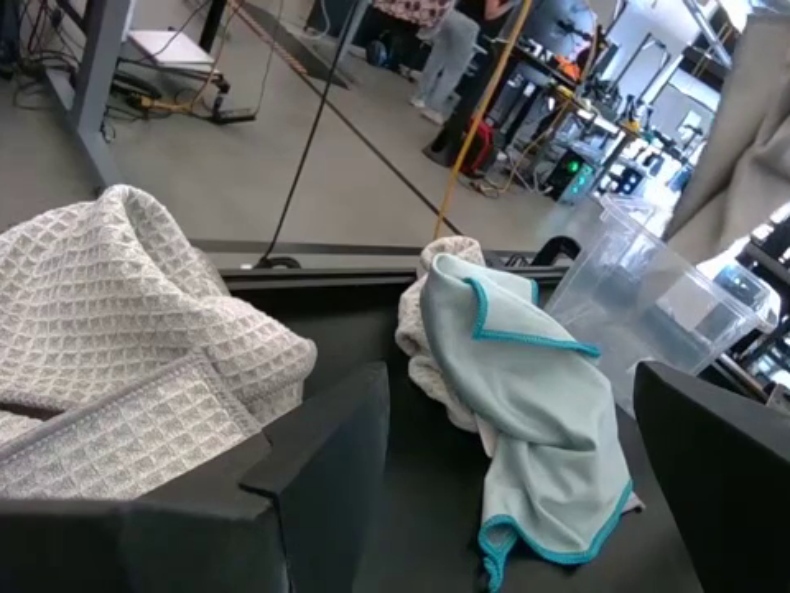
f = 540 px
Prompt: Is the soft blue towel at column 520, row 373 close enough for the gripper's fingertips, given they can travel 59 centimeters at most?
A. No
B. Yes
Response: B

Prompt: Moving the soft blue towel at column 520, row 373 toward the grey waffle-weave microfiber towel at column 89, row 297: is that a move to the left or to the right in this view?
A. right
B. left
Response: B

Prompt: To end up at the grey waffle-weave microfiber towel at column 89, row 297, does the soft blue towel at column 520, row 373 have to move farther from the camera or closer to it?
A. closer
B. farther
Response: A

